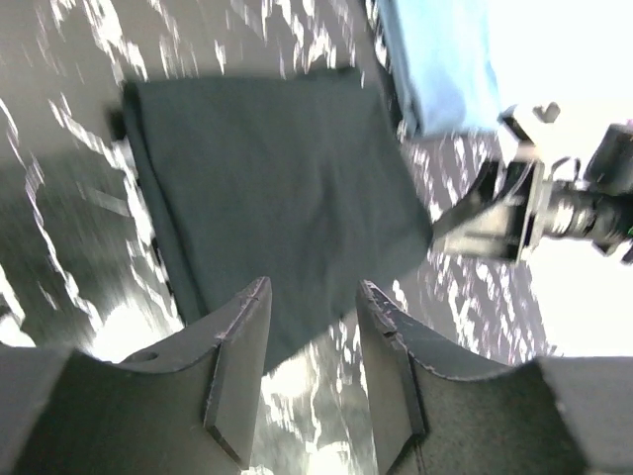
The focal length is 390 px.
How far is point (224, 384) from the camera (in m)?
0.07
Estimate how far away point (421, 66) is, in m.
0.48
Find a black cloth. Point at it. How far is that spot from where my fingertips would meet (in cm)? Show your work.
Where the fingertips would meet: pixel (313, 291), depth ≈ 14.9 cm
Black cloth: pixel (278, 178), depth ≈ 31.5 cm
Forward = object depth − fingertip depth = 31.5 − 14.9 = 16.6 cm
Right of the fingertips ≈ -3.0 cm
Down from the fingertips ≈ -7.0 cm
Straight-line distance = √(forward² + right² + down²) = √(16.6² + (-3.0)² + (-7.0)²) = 18.3 cm
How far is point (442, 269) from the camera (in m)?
0.51
